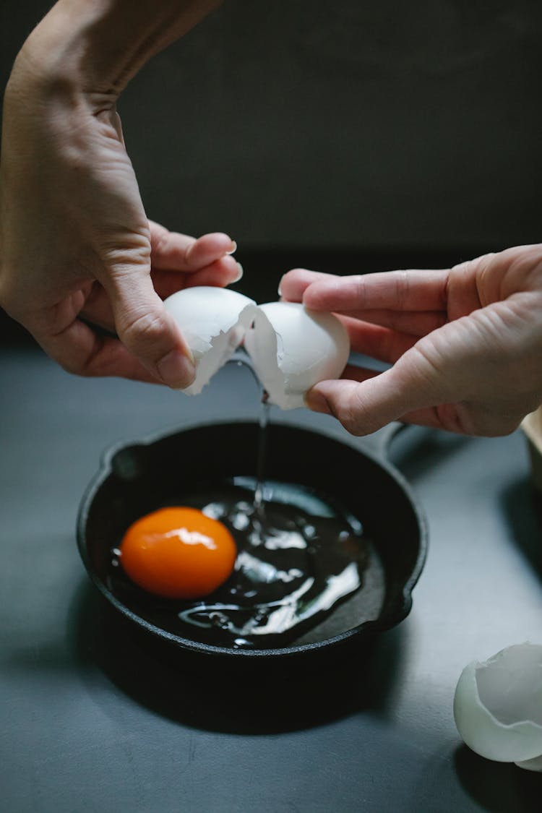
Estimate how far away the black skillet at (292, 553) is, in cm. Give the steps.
Endpoints: (76, 540), (428, 540)
Actual span ~ 14.6 cm
Span in the image = 428 - 76 = 352 px
Focal length ~ 1250 px
Depth = focal length * actual span / span in the image = 1250 * 14.6 / 352 = 51.8 cm
